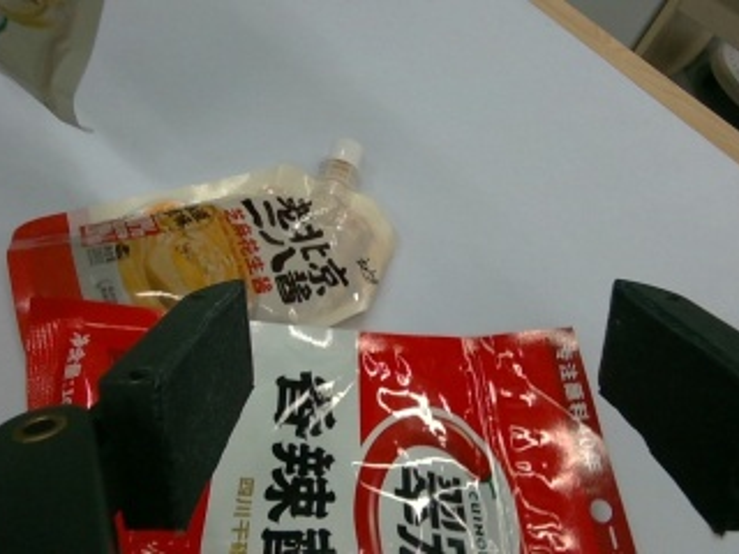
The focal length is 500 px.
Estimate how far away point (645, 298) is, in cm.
9.0
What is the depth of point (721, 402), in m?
0.072
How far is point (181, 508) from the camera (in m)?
0.070
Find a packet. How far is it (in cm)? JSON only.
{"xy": [275, 227], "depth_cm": 23.9}
